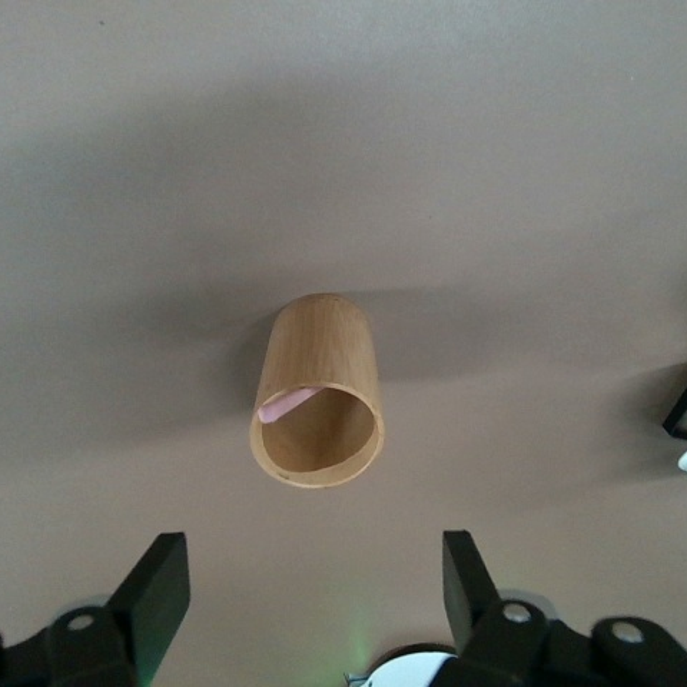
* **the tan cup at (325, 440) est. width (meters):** 0.073
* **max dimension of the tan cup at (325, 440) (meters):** 0.138
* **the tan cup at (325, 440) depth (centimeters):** 40.0
